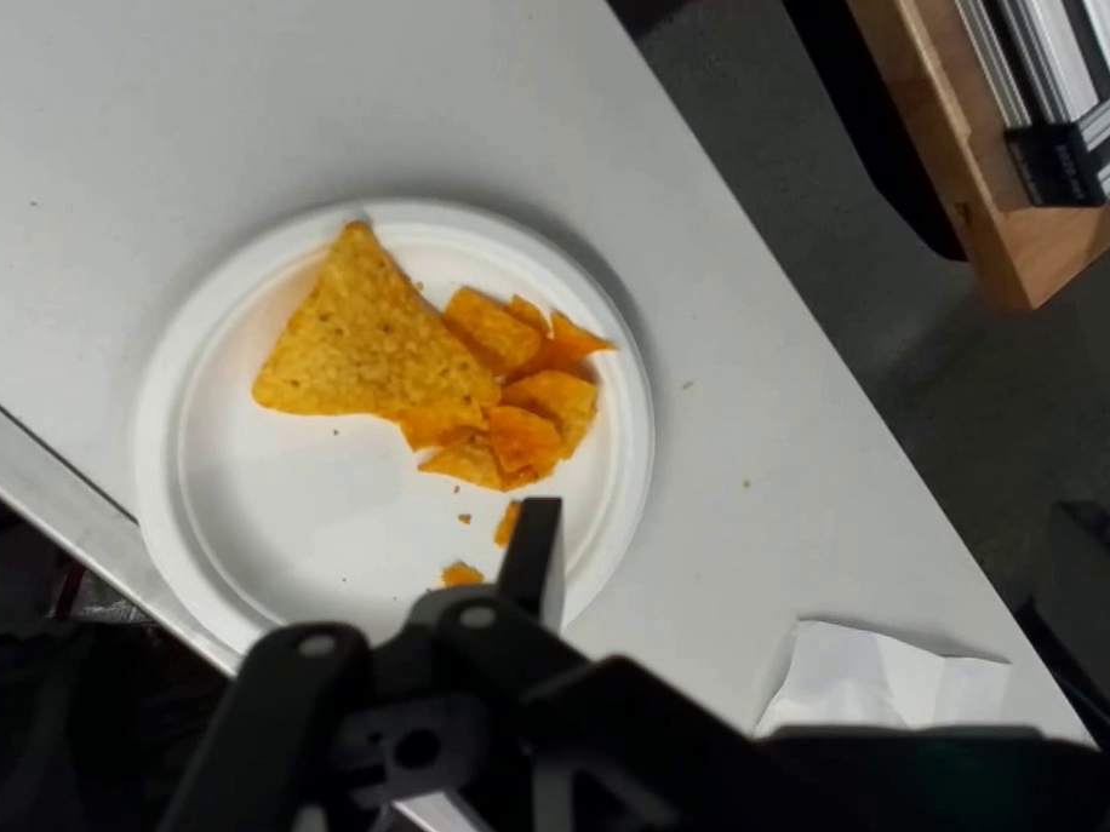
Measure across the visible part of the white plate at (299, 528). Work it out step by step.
Actual size ≈ 15.0 cm
Edges: (132, 446), (649, 392)
Apparent size = √((649 − 132)² + (446 − 392)²) = 520 px
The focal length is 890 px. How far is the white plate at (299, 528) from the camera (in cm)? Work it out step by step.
Distance from the camera = focal length × actual size / apparent size = 890 × 15.0 / 520 = 25.7 cm
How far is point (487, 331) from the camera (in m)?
0.273
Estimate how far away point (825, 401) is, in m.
0.326
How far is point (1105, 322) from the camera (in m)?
1.515
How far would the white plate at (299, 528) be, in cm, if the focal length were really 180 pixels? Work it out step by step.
Distance from the camera = focal length × actual size / apparent size = 180 × 15.0 / 520 = 5.2 cm
